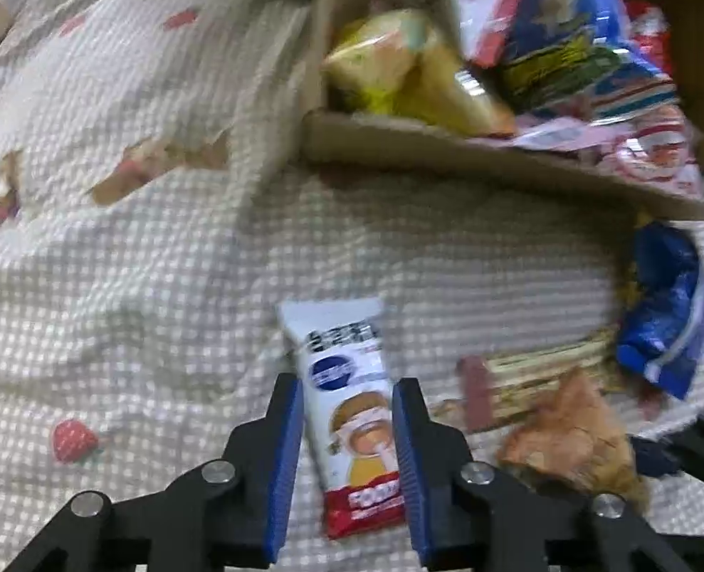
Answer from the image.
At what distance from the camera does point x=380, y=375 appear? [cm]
17.8
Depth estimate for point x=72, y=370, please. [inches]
6.3
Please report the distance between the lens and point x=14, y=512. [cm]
13.4
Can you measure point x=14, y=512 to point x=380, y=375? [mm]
182
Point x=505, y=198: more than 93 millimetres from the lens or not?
yes
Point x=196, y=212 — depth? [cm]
18.9
